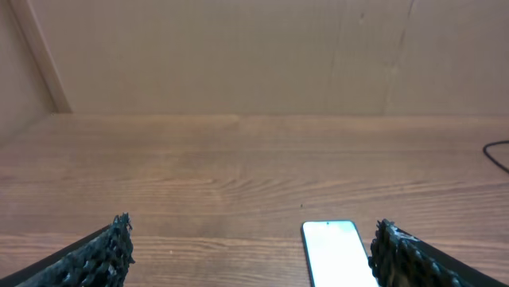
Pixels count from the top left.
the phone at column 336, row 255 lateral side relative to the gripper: right
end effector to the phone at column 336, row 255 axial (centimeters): 16.0
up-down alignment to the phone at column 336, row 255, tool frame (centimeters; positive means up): -19.7
